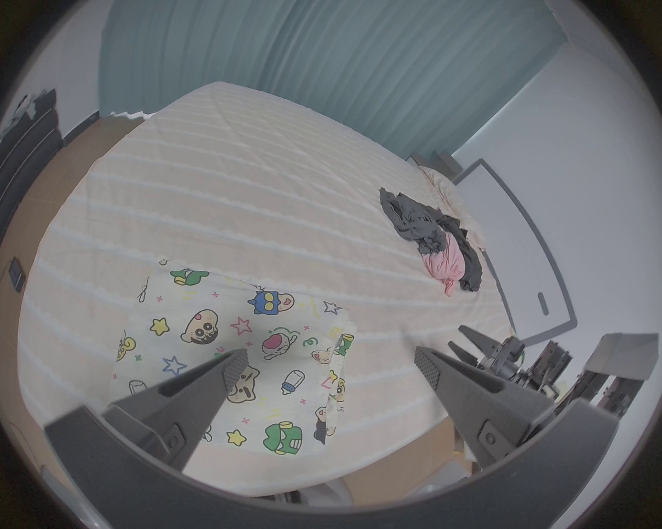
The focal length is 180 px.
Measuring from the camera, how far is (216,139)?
0.38 metres

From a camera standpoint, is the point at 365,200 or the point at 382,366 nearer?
the point at 382,366

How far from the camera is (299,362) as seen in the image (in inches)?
8.84

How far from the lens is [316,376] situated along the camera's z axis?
0.22 meters

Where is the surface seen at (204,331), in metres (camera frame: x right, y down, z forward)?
(-0.154, 0.083, 0.186)

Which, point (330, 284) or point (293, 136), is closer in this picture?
point (330, 284)

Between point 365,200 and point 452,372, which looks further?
point 365,200

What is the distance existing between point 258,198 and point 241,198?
3.5cm

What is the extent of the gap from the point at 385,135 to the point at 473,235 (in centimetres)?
108.4

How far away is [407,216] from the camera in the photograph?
1.790 feet

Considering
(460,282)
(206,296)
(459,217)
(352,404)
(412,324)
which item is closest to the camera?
(206,296)

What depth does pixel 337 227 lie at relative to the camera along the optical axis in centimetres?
43.2

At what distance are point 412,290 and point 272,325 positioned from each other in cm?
38.1

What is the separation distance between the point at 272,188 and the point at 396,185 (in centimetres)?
64.3

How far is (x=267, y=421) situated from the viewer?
6.52 inches

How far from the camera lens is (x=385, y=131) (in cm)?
126.4

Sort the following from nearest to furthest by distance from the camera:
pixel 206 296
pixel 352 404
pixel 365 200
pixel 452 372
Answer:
1. pixel 452 372
2. pixel 206 296
3. pixel 352 404
4. pixel 365 200

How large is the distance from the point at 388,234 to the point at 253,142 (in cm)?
50.0

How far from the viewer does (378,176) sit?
0.73 m

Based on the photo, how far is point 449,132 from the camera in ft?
4.08

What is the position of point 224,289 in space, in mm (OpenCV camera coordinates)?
(-139, 33, 216)

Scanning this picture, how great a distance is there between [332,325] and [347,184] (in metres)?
0.47

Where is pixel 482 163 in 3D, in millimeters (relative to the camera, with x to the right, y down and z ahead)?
(1347, -885, 1130)
